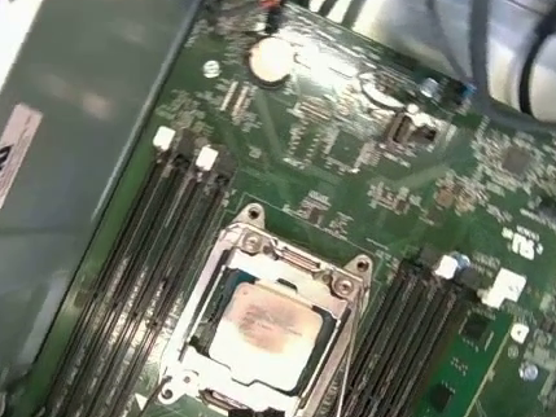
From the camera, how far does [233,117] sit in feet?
0.79

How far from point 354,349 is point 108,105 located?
152 millimetres

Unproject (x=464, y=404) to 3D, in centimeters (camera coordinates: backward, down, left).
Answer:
(-21.3, 8.0, -7.6)

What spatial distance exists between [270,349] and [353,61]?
5.40 inches

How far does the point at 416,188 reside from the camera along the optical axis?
246 millimetres

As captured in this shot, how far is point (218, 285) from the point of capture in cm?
23.3

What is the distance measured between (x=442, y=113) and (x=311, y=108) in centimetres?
6.1

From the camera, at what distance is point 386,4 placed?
0.26 m

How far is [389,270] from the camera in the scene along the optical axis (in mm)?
244

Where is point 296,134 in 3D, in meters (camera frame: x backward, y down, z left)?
(-0.242, -0.034, -0.008)

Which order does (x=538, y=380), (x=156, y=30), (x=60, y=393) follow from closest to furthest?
(x=156, y=30)
(x=60, y=393)
(x=538, y=380)

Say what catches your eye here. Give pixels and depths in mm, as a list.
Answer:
- cpu cover [296, 258]: 234 mm

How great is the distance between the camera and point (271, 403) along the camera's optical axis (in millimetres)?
230

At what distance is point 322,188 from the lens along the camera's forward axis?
0.795 ft

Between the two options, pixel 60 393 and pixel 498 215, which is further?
pixel 498 215

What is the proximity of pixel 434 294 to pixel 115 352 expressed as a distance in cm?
15.0

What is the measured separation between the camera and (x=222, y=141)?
0.783 feet

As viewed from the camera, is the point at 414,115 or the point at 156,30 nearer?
the point at 156,30
